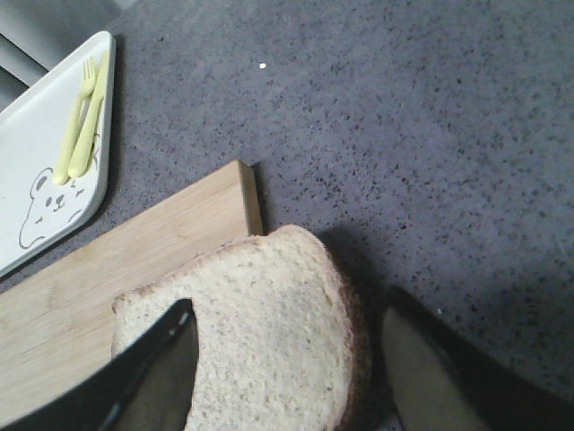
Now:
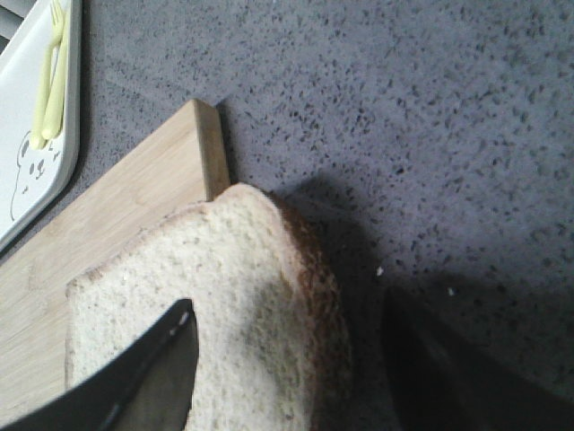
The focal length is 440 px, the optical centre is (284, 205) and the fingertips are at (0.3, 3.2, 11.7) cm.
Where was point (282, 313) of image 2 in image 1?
[324, 316]
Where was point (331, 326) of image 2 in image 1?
[360, 326]
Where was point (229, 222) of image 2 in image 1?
[280, 251]
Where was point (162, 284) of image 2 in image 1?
[218, 296]
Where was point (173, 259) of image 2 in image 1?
[228, 278]
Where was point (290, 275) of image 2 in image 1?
[331, 289]
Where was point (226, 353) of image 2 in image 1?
[277, 346]
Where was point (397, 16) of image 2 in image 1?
[403, 122]
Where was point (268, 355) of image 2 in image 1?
[313, 346]
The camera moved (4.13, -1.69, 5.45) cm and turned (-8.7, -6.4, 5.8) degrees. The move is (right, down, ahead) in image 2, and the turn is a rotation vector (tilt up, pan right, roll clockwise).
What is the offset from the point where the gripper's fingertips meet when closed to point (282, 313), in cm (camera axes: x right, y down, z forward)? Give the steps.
In image 1: (324, 316)
Lens distortion: small
Without the rotation = (324, 316) rotated by (8.7, 6.4, -5.8) degrees = (380, 241)
Shift in x = 380 - 282 = 98 px
Pixels from centre = 380 - 284 = 96 px
Depth = (focal length · move right - pixels from centre · move ahead) / shift = (440 · 4.13 - 96 · 5.45) / 98 = (1817.2 - 523.2) / 98 = 1294 / 98 = 13.2 cm
Right of the camera = (x - centre x) · depth / focal length = (282 - 284) · 13.2 / 440 = -0.1 cm
Down from the camera = (y - centre y) · depth / focal length = (313 - 205) · 13.2 / 440 = 3.2 cm
From the fingertips = (right, down, depth) - fingertips = (-0.1, 3.2, 13.2) - (0.3, 3.2, 11.7) = (-0.4, 0.0, 1.5) cm
If I closed now, would that point be between the fingertips? no
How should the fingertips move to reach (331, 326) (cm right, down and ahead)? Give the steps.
In image 1: (360, 326)
Lens distortion: small
Without the rotation = (360, 326) rotated by (8.7, 6.4, -5.8) degrees = (417, 248)
Shift in x = 417 - 331 = 86 px
Pixels from centre = 417 - 284 = 133 px
Depth = (focal length · move right - pixels from centre · move ahead) / shift = (440 · 4.13 - 133 · 5.45) / 86 = (1817.2 - 724.85) / 86 = 1092.35 / 86 = 12.7 cm
Right of the camera = (x - centre x) · depth / focal length = (331 - 284) · 12.7 / 440 = 1.4 cm
Down from the camera = (y - centre y) · depth / focal length = (326 - 205) · 12.7 / 440 = 3.5 cm
From the fingertips = (right, down, depth) - fingertips = (1.4, 3.5, 12.7) - (0.3, 3.2, 11.7) = (1.1, 0.3, 1.0) cm
If I closed now, would that point be between the fingertips? maybe
